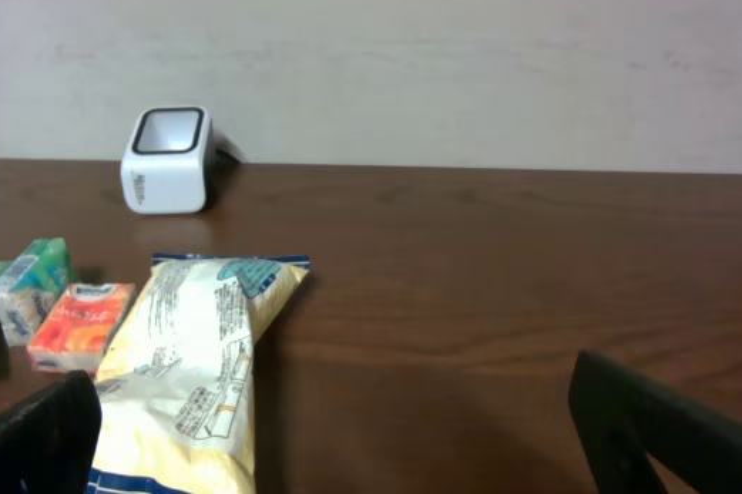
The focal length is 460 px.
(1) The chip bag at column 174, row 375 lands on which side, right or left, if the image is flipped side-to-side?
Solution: right
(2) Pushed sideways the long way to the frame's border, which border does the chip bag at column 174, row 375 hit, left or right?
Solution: right
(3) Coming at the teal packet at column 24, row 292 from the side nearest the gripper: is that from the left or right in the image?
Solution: right
